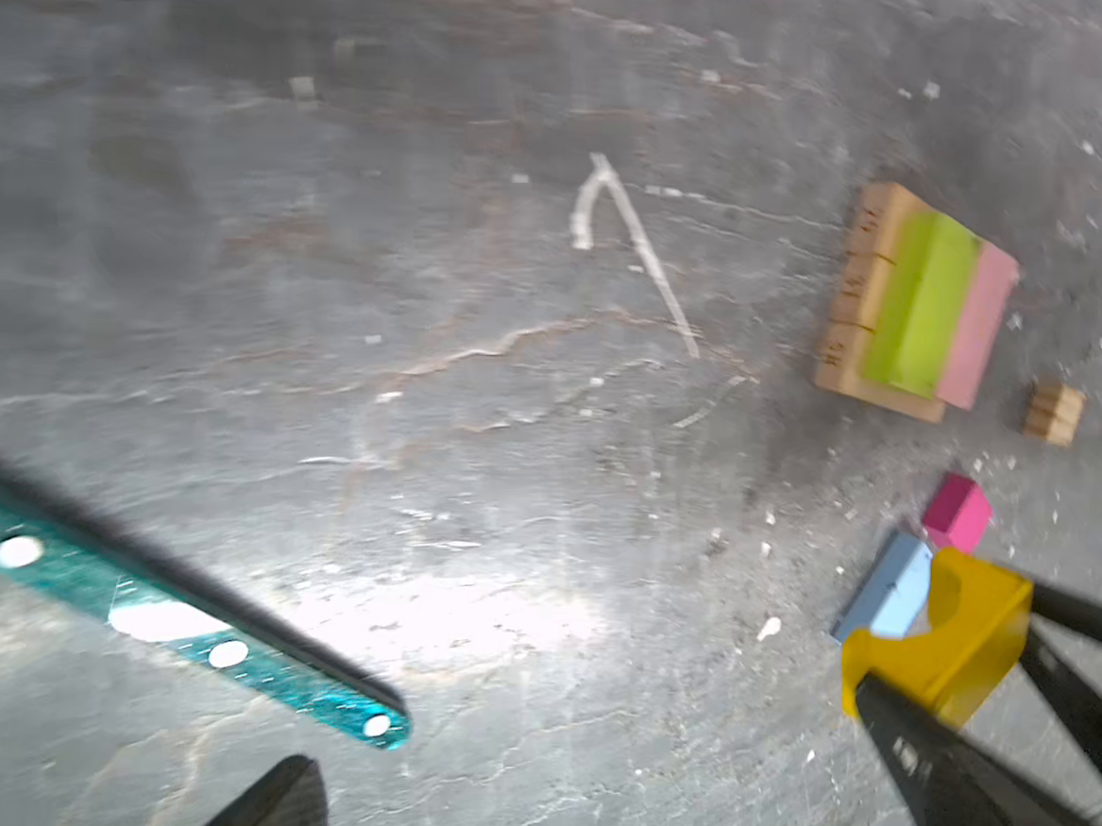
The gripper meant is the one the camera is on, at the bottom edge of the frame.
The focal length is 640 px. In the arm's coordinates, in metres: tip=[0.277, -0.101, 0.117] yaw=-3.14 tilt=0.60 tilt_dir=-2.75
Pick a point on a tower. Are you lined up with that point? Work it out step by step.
Tower: pixel (916, 307)
Where the gripper would land if lowered vertically: (419, 537)
Error right in the image ~ 0.174 m
Error up in the image ~ 0.056 m
Image right, in the arm's axes = (cos(yaw), sin(yaw)) = (cos(-3.14), sin(-3.14)) = (-1.000, -0.002)
Image up, in the arm's axes = (-sin(yaw), cos(yaw)) = (0.002, -1.000)
Move = error right * image right + error up * image up = 0.174 * (-1.000, -0.002) + 0.056 * (0.002, -1.000) = (-0.174, -0.056) m
New position = tip + move = (0.277, -0.101) + (-0.174, -0.056) = (0.103, -0.157) m
Length of the move = sqrt((-0.174)**2 + (-0.056)**2) = 0.183 m
Lined up (within 0.02 m)? 0.183 >= 0.02, so no
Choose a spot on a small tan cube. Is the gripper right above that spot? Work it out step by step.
Small tan cube: pixel (1053, 411)
Where the gripper would land if lowered vertically: (419, 537)
Error right in the image ~ 0.338 m
Error up in the image ~ -0.004 m
Image right, in the arm's axes = (cos(yaw), sin(yaw)) = (cos(-3.14), sin(-3.14)) = (-1.000, -0.002)
Image up, in the arm's axes = (-sin(yaw), cos(yaw)) = (0.002, -1.000)
Move = error right * image right + error up * image up = 0.338 * (-1.000, -0.002) + (-0.004) * (0.002, -1.000) = (-0.338, 0.003) m
New position = tip + move = (0.277, -0.101) + (-0.338, 0.003) = (-0.061, -0.098) m
Length of the move = sqrt((-0.338)**2 + 0.003**2) = 0.338 m
Lined up (within 0.02 m)? 0.338 >= 0.02, so no
